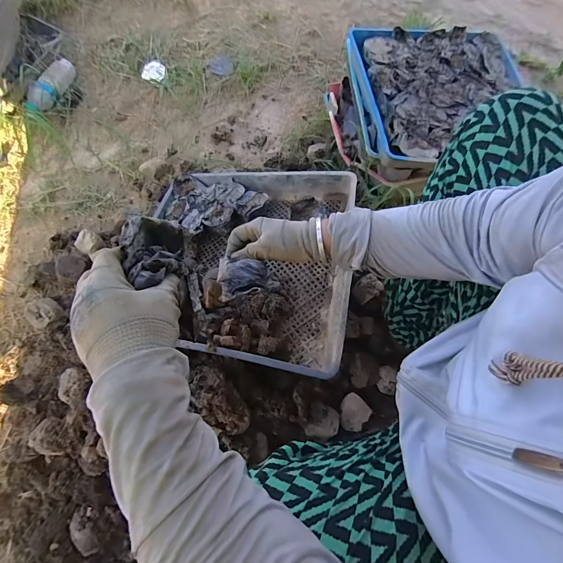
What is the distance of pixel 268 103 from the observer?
1.053 metres

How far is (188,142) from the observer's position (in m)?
0.972

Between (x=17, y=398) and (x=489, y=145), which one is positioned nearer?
(x=489, y=145)

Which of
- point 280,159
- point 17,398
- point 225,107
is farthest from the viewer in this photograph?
point 225,107

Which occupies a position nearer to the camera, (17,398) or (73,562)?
(73,562)

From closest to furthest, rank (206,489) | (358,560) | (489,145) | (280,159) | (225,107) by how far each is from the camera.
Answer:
(206,489) < (358,560) < (489,145) < (280,159) < (225,107)

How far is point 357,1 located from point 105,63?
1.014 m

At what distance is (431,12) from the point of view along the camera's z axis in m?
1.320

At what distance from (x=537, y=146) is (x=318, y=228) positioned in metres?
0.270

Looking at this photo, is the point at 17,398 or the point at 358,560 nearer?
the point at 358,560

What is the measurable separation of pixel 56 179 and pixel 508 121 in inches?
40.42

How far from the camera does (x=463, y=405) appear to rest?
0.738ft

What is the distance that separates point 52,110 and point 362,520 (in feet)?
4.161

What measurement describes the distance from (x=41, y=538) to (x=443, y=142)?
3.485 ft

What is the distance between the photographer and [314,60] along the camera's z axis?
114.6 cm

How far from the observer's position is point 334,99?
0.894 metres

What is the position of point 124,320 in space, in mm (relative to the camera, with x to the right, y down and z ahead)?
(-110, 27, 226)

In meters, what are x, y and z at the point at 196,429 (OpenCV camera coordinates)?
(-0.056, 0.097, 0.213)

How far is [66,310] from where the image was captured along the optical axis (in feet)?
2.314

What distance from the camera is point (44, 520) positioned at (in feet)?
1.726

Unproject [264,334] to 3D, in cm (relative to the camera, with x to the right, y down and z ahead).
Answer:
(-2.9, 9.1, 55.3)

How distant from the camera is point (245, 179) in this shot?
0.728 m

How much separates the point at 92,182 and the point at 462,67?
1.016m
